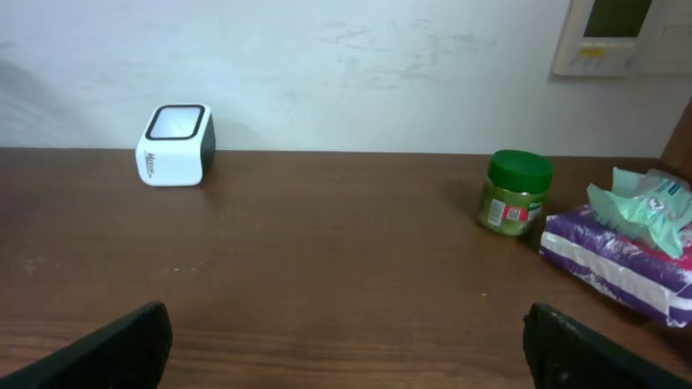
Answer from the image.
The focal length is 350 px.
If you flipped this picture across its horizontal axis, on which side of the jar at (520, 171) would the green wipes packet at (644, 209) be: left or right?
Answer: right
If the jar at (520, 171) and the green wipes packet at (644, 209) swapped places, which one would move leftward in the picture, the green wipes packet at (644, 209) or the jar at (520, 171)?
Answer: the green wipes packet
